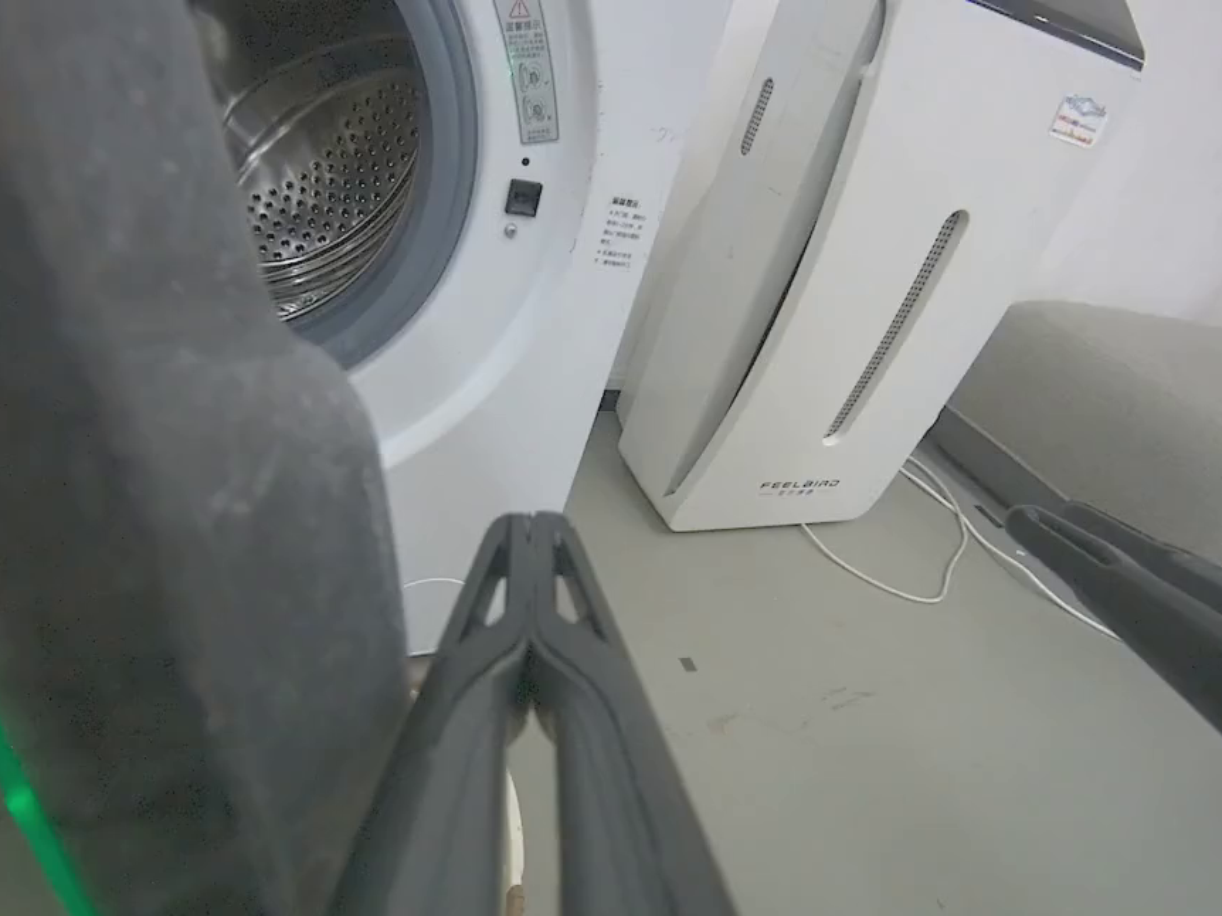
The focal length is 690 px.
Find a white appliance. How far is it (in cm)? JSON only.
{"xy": [932, 108], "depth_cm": 66.6}
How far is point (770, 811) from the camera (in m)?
0.70
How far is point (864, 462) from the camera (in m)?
1.02
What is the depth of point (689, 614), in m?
0.90
